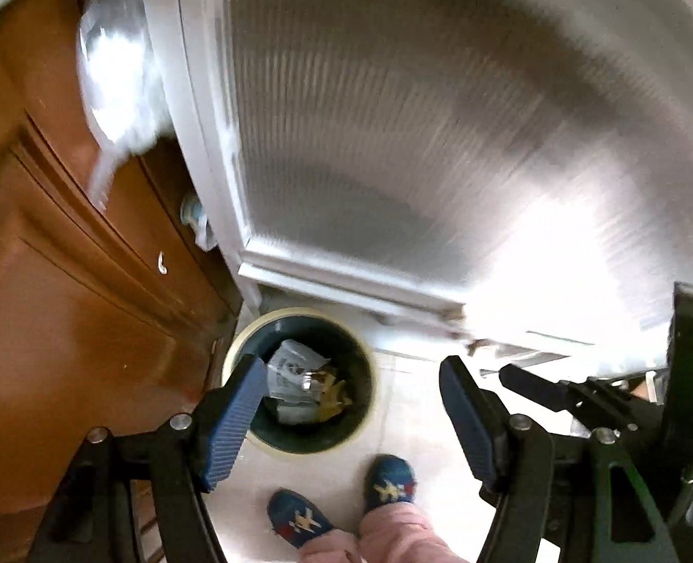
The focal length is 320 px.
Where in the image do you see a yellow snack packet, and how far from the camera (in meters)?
[333,394], 0.599 meters

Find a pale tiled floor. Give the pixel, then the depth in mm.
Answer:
(407, 412), 669 mm

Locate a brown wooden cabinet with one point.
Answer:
(55,310)

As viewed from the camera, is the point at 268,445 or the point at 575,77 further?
the point at 268,445

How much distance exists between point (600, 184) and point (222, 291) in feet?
1.58

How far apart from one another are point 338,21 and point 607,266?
0.852 feet

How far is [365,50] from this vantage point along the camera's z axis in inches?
4.04

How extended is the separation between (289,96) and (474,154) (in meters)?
0.10

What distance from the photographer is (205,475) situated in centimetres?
6.2

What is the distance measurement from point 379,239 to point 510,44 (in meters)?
0.18

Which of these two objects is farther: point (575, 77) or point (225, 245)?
point (225, 245)

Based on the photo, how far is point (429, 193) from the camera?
7.19 inches

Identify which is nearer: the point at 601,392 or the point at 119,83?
the point at 119,83

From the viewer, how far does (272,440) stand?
0.43 metres

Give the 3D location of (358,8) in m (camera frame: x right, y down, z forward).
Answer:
(0.004, -0.099, 0.083)

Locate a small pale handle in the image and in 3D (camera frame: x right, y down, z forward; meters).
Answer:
(161, 264), at (-0.173, -0.016, 0.260)

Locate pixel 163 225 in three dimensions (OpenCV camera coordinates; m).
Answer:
(-0.161, -0.049, 0.242)

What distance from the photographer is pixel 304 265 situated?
0.959 feet

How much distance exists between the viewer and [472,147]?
13.8cm

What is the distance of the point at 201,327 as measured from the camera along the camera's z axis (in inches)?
16.69

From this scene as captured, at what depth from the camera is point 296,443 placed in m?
0.47
